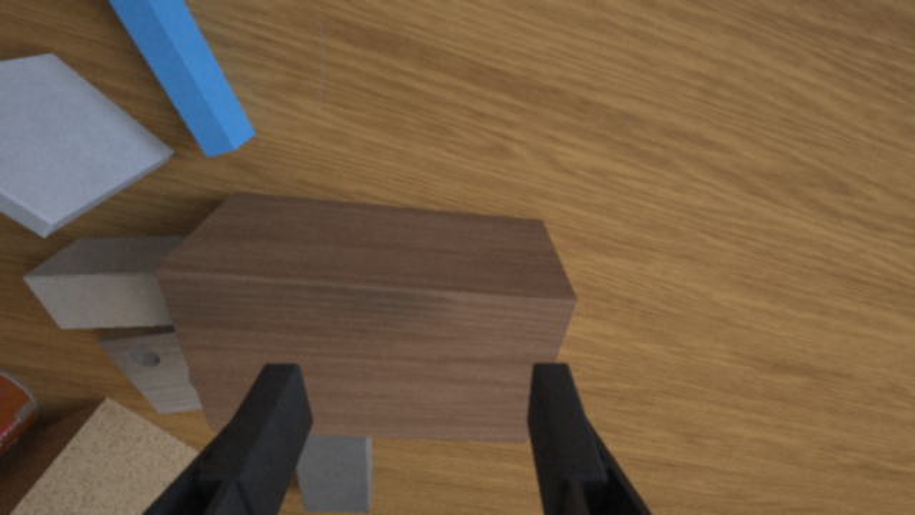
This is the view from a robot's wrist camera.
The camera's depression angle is 57°.
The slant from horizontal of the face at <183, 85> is 0°.
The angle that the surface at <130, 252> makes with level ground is 90°.
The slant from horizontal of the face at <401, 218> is 90°.
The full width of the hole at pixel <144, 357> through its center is 14 mm.
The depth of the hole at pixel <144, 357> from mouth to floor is 5 mm.
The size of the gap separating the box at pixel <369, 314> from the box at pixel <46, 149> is 24 mm.
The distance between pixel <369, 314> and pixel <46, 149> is 103 mm.
